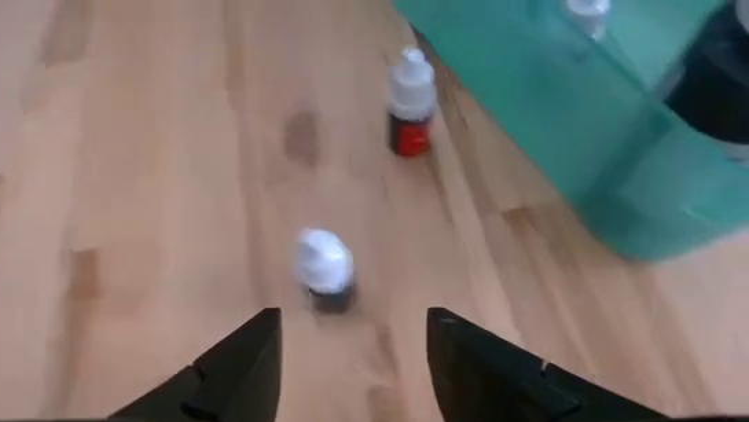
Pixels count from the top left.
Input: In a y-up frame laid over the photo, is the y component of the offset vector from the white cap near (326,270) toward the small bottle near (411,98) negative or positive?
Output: positive
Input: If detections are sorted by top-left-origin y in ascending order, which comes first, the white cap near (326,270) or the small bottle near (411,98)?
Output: the small bottle
